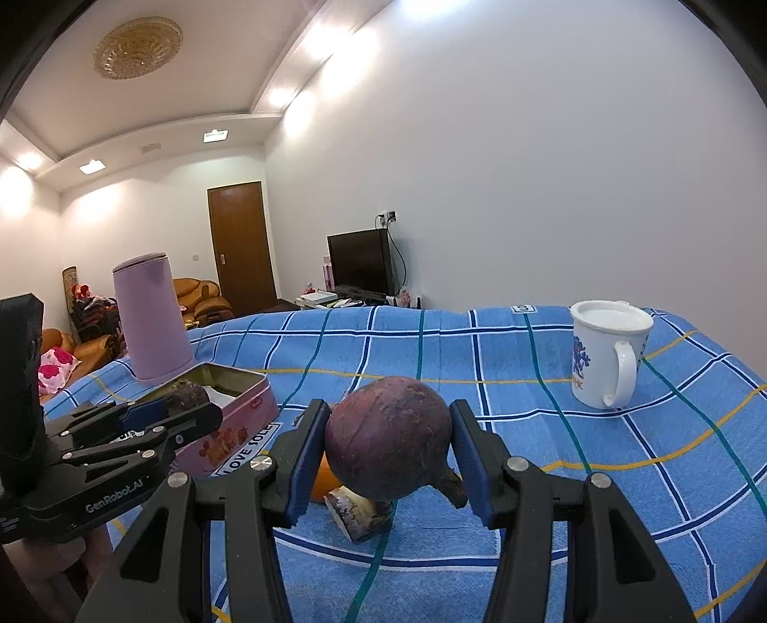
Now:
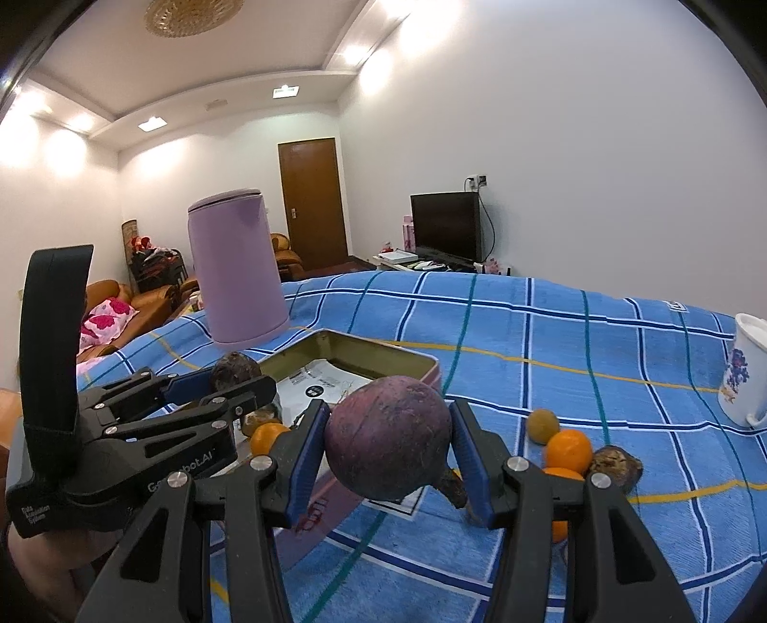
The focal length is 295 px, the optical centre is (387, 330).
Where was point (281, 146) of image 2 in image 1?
[210, 192]
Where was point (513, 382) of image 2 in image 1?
[341, 393]
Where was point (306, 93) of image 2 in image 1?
[235, 136]
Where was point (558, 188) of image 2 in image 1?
[460, 216]
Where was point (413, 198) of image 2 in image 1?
[330, 238]
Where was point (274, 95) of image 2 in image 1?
[205, 139]
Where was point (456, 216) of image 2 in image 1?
[368, 253]
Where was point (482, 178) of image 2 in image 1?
[391, 214]
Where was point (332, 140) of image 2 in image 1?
[258, 184]
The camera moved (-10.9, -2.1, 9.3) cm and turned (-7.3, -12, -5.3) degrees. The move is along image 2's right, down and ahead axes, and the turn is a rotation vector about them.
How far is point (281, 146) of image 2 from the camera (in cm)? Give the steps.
Same point in image 1: (210, 192)
Lens distortion: too large to triangulate
Depth ≈ 347.0 cm
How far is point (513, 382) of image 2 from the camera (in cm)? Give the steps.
Same point in image 1: (341, 393)
Lens distortion: too large to triangulate
Depth ≈ 26.6 cm
